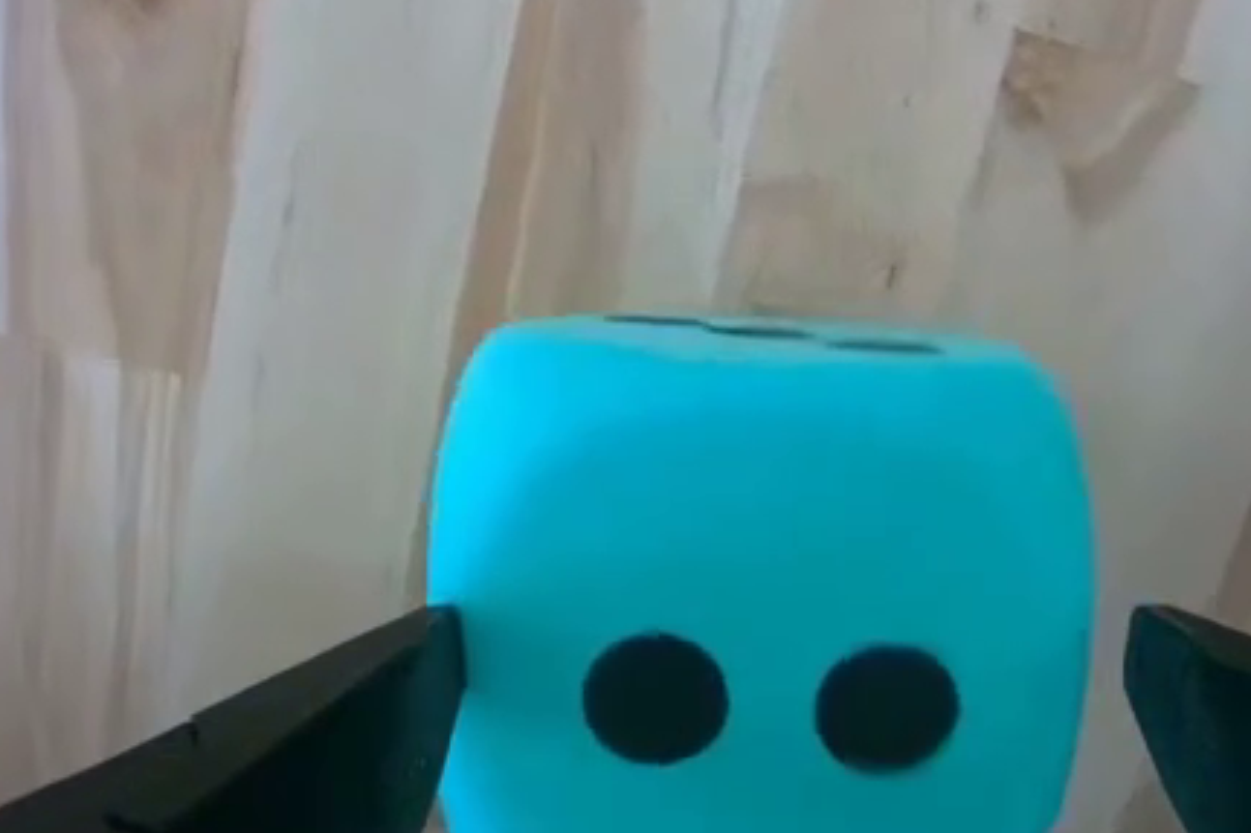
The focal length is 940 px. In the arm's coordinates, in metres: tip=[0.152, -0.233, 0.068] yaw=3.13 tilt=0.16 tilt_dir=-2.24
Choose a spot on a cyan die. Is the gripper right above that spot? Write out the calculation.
Cyan die: pixel (759, 529)
Going straight down, the gripper lands at: (800, 639)
Gap right in the picture ≈ -0.006 m
Gap up in the picture ≈ 0.015 m
Picture right, in the arm's axes = (cos(yaw), sin(yaw)) = (cos(3.13), sin(3.13)) = (-1.000, 0.012)
Picture up, in the arm's axes = (-sin(yaw), cos(yaw)) = (-0.012, -1.000)
Move = gap right × picture right + gap up × picture up = -0.006 × (-1.000, 0.012) + 0.015 × (-0.012, -1.000) = (0.006, -0.015) m
New position = tip + move = (0.152, -0.233) + (0.006, -0.015) = (0.158, -0.248) m
Length of the move = √(0.006² + (-0.015)²) = 0.016 m
Lined up (within 0.02 m)? 0.016 < 0.02, so yes
